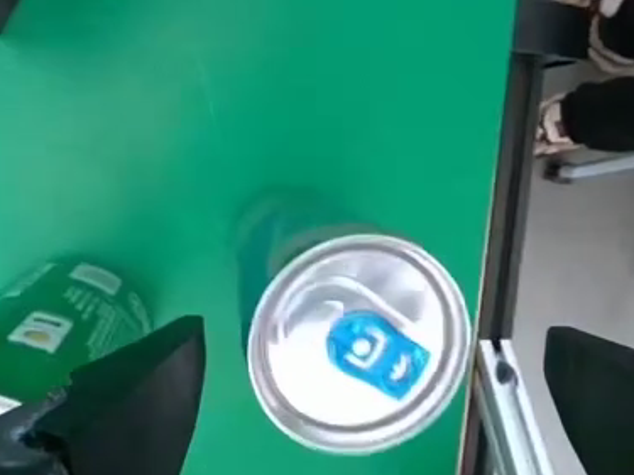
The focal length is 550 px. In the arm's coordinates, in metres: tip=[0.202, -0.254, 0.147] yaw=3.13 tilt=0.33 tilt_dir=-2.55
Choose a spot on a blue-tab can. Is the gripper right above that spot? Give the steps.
Blue-tab can: pixel (357, 360)
Going straight down, the gripper lands at: (364, 337)
Error right in the image ≈ -0.001 m
Error up in the image ≈ -0.005 m
Image right, in the arm's axes = (cos(yaw), sin(yaw)) = (cos(3.13), sin(3.13)) = (-1.000, 0.012)
Image up, in the arm's axes = (-sin(yaw), cos(yaw)) = (-0.012, -1.000)
Move = error right × image right + error up × image up = -0.001 × (-1.000, 0.012) + (-0.005) × (-0.012, -1.000) = (0.001, 0.005) m
Target = tip + move = (0.202, -0.254) + (0.001, 0.005) = (0.203, -0.249) m
Distance to move = √(0.001² + 0.005²) = 0.005 m
Lined up (within 0.02 m)? 0.005 < 0.02, so yes
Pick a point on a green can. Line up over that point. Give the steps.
Green can: pixel (46, 320)
Going straight down, the gripper lands at: (364, 337)
Error right in the image ≈ -0.071 m
Error up in the image ≈ -0.007 m, ignoring height (the point only appears above the landing spot because of the viewpoint)
Image right, in the arm's axes = (cos(yaw), sin(yaw)) = (cos(3.13), sin(3.13)) = (-1.000, 0.012)
Image up, in the arm's axes = (-sin(yaw), cos(yaw)) = (-0.012, -1.000)
Move = error right × image right + error up × image up = -0.071 × (-1.000, 0.012) + (-0.007) × (-0.012, -1.000) = (0.071, 0.006) m
Target = tip + move = (0.202, -0.254) + (0.071, 0.006) = (0.273, -0.248) m
Distance to move = √(0.071² + 0.006²) = 0.071 m
Lined up already (within 0.02 m)? 0.071 ≥ 0.02, so no
